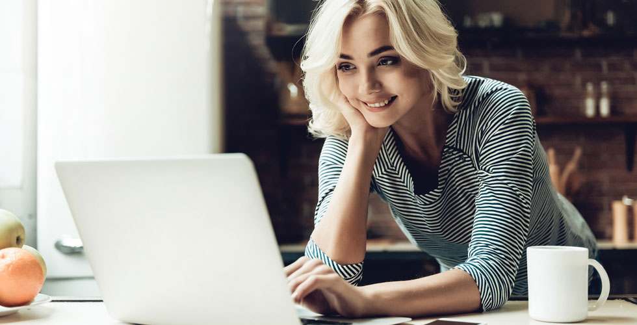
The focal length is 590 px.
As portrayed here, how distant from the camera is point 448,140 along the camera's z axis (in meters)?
1.20

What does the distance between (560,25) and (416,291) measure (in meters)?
2.49

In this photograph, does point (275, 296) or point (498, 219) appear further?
point (498, 219)

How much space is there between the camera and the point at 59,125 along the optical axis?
1.94 m

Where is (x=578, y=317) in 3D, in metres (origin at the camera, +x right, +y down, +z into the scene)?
(0.34, 0.21, 0.78)

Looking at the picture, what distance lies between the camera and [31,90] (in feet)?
6.49

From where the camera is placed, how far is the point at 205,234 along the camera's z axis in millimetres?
627

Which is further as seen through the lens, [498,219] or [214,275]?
[498,219]

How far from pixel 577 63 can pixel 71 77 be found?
97.2 inches

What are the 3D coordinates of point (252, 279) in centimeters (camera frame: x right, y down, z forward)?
(-7, 12, 63)

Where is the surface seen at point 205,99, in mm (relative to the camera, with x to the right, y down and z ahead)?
(-410, -227, 2127)

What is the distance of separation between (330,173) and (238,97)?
205 centimetres

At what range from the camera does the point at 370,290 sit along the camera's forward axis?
0.82 m

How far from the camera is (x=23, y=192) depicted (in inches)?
77.3

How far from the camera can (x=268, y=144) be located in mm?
3193

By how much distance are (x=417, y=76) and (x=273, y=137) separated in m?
2.08

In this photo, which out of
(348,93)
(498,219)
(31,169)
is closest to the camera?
(498,219)

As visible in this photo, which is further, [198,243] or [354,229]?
[354,229]

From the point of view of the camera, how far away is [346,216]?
3.55ft

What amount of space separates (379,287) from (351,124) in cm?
47

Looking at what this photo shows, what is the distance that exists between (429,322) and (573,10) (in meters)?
2.57

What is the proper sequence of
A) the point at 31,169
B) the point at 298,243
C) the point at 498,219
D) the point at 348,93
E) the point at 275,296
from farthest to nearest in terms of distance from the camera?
the point at 298,243
the point at 31,169
the point at 348,93
the point at 498,219
the point at 275,296

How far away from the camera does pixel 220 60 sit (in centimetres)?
295
